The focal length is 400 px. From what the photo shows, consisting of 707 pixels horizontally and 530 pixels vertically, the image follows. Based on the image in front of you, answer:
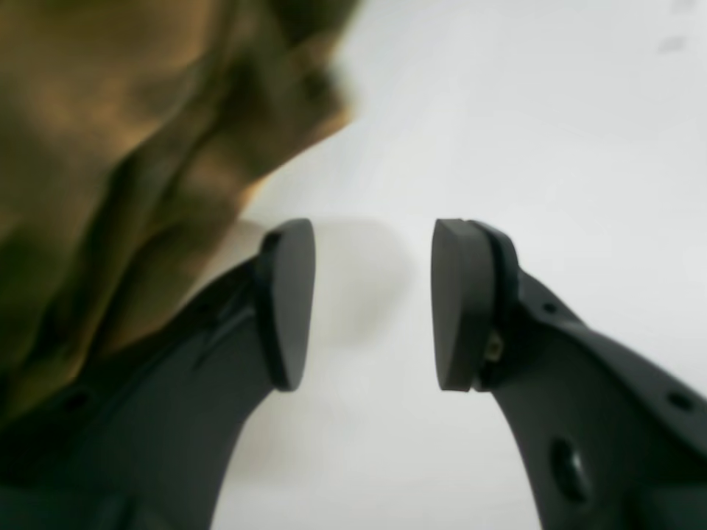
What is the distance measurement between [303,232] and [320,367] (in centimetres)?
5.2

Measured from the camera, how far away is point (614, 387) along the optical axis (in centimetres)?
5.8

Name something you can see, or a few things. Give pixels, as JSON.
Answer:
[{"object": "t-shirt", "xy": [51, 184]}]

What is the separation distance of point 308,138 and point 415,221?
4.7 centimetres

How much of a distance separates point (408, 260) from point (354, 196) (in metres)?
0.029

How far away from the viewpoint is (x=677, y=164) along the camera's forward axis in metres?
0.122

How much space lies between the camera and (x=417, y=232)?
0.137 m

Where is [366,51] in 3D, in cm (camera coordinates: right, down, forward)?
(0.5, -7.4, 14.0)

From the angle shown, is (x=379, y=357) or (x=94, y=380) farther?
(x=379, y=357)

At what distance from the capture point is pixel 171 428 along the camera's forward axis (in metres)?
0.068

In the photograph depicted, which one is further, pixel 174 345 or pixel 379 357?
pixel 379 357

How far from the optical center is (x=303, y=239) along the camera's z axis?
11.2 cm

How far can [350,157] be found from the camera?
0.141m

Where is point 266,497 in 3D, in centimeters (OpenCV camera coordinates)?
(-3.0, 8.3, 14.3)

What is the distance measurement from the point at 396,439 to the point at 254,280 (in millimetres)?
81

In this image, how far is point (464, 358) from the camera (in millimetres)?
87

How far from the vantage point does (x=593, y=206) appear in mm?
127
